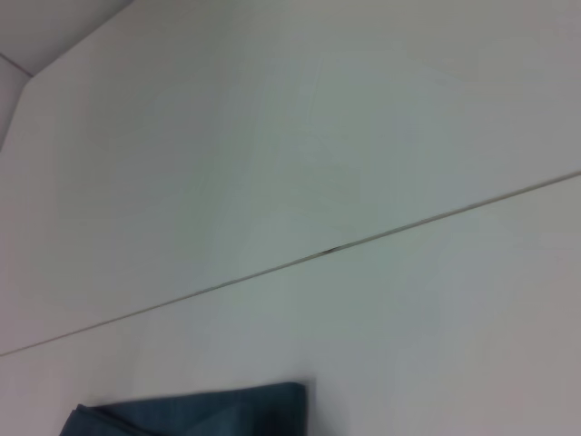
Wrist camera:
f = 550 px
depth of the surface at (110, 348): 22 in
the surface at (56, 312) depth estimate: 25 in
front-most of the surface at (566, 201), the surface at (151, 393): the surface at (566, 201)
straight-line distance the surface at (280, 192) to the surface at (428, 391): 9 in
